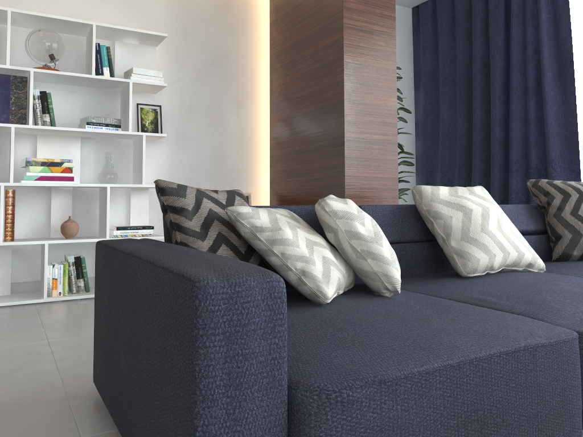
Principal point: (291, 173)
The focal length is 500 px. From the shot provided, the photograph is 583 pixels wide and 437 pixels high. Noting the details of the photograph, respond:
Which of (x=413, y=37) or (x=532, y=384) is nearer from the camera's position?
(x=532, y=384)

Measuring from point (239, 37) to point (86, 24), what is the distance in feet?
4.21

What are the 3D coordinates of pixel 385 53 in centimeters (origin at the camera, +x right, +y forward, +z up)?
(65, 347, 83)

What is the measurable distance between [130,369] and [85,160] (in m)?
2.64

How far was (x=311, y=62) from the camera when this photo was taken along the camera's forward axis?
363cm

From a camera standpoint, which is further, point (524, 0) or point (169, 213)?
point (524, 0)

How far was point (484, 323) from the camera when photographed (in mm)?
1295

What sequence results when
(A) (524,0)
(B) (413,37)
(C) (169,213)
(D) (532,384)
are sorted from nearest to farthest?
(D) (532,384) → (C) (169,213) → (A) (524,0) → (B) (413,37)

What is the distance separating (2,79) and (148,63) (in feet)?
3.30

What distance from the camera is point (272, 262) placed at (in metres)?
1.48

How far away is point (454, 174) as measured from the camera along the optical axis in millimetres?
4552

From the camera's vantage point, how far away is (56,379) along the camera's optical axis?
1.78m

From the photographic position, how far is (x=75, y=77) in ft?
10.8

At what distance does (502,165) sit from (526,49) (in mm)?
937

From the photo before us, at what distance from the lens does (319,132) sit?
352 centimetres

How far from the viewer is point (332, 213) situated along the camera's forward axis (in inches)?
64.9

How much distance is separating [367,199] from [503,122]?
5.22 feet

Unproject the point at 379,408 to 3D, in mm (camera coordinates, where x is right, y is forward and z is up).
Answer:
(162, 929, -434)

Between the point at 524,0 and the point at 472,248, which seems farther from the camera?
the point at 524,0

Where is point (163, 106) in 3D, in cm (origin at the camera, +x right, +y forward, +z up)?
(-98, 385, 51)

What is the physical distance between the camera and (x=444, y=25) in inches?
184

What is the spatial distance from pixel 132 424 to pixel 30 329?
1612 millimetres

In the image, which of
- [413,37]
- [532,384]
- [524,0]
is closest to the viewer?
[532,384]
